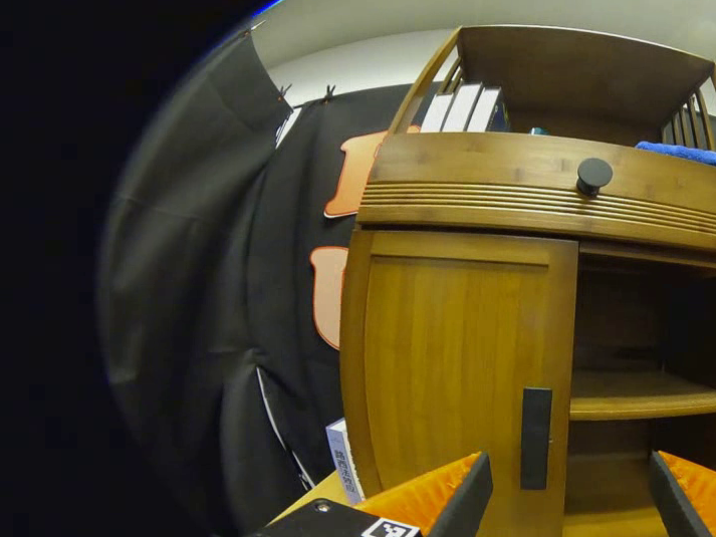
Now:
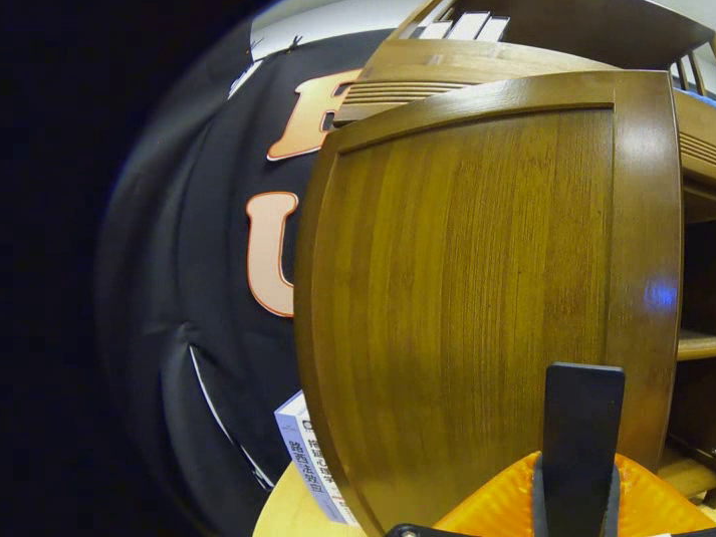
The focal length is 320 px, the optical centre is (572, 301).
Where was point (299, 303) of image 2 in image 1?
[346, 357]
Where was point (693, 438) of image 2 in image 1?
hidden
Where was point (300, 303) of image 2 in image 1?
[346, 357]
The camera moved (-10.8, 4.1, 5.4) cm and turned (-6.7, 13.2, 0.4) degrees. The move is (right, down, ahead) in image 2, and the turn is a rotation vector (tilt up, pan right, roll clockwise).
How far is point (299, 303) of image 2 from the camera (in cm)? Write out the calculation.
Same point in image 1: (346, 357)
Lens distortion: too large to triangulate
Depth ≈ 18.0 cm
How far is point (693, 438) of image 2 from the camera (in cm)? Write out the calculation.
Same point in image 1: hidden, so can't triangulate
Depth ≈ 54.7 cm
